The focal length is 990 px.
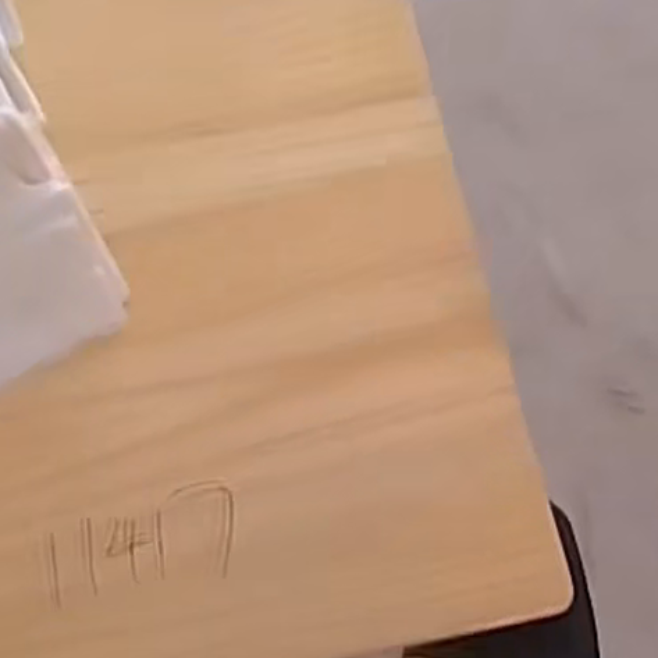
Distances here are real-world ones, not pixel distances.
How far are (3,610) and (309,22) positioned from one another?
1.370 ft

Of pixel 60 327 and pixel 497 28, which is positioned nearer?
pixel 60 327

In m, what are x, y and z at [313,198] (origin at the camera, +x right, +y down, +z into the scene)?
(-0.012, -0.081, 0.663)

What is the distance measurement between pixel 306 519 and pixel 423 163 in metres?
0.24

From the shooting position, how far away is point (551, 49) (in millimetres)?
1431

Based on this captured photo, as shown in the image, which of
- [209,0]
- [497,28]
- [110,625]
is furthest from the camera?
[497,28]

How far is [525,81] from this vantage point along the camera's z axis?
1435 millimetres

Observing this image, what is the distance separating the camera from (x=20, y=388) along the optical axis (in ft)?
2.03

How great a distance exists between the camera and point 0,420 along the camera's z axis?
2.009 ft

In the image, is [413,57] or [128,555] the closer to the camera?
[128,555]

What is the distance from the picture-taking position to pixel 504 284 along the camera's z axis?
1.07 m

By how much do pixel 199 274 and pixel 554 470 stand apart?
0.56m

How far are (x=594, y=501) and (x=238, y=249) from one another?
1.935 ft

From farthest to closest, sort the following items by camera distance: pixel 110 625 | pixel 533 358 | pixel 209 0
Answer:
pixel 533 358, pixel 209 0, pixel 110 625

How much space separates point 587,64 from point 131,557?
1058mm

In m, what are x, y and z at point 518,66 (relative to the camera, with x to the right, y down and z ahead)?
(0.250, -0.344, 1.440)

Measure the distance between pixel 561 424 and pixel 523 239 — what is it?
198 mm

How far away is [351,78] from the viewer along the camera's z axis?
676 millimetres

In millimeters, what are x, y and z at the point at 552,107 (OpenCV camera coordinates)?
(295, -286, 1425)

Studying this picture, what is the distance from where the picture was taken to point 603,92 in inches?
55.34

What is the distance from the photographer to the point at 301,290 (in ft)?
2.13

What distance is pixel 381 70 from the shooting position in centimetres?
67.8
